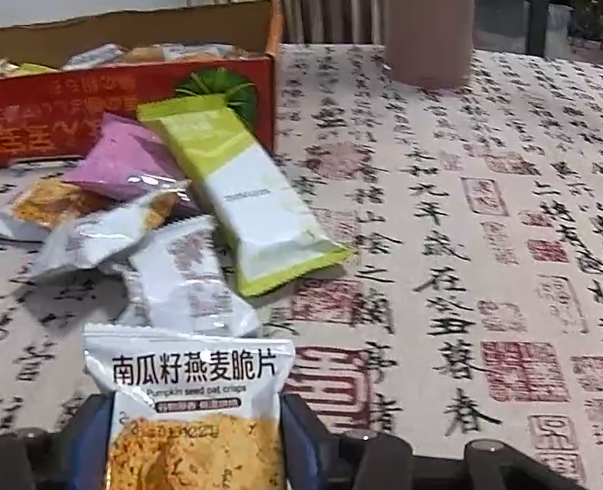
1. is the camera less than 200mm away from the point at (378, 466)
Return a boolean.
True
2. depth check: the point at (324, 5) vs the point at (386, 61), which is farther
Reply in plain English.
The point at (324, 5) sits farther back.
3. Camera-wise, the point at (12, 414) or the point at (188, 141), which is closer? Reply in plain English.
The point at (12, 414) is nearer the lens.
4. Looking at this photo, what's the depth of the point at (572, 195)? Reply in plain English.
About 340mm.
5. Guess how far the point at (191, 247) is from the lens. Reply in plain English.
It's about 252mm away.
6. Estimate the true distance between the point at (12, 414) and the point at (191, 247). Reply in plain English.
They're about 105mm apart.
